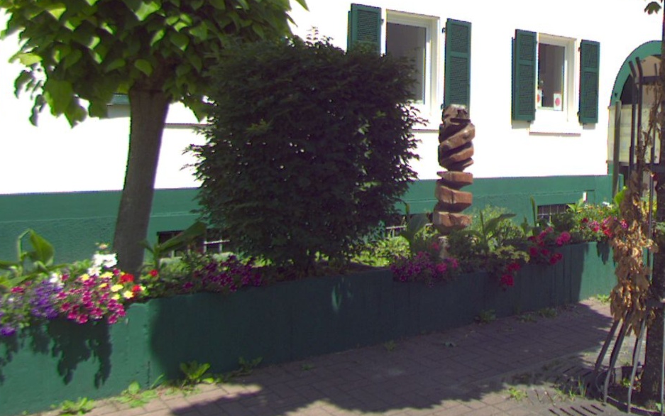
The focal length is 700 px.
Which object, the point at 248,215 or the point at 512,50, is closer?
the point at 248,215

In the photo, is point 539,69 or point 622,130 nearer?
point 622,130

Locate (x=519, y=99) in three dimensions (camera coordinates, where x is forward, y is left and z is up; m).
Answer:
(11.74, -3.21, 1.79)

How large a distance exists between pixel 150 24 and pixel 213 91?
1.51 metres

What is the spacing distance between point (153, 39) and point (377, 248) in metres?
3.96

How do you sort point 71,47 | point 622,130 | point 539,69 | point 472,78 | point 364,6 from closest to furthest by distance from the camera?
point 71,47
point 622,130
point 364,6
point 472,78
point 539,69

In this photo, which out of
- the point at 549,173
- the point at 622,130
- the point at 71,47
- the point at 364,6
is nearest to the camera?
the point at 71,47

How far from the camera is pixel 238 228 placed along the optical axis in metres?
4.05

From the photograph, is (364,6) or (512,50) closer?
(364,6)

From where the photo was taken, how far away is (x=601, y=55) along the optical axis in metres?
12.8

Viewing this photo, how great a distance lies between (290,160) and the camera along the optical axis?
4.10 m

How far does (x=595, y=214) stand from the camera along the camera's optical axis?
19.8ft

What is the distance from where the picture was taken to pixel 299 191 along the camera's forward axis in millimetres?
4186

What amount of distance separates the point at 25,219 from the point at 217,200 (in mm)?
4985

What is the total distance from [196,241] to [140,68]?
1819 millimetres

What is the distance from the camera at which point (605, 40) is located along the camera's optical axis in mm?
12850

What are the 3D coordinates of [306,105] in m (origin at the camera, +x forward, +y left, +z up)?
(4.03, 0.14, 0.56)

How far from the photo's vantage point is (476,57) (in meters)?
11.3

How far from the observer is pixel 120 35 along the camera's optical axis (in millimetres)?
5466

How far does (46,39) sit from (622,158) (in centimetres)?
698

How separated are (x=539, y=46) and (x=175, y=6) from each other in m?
8.04

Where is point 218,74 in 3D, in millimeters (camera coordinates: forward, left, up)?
(4214, 642, 751)

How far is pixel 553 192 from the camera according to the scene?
12.3m
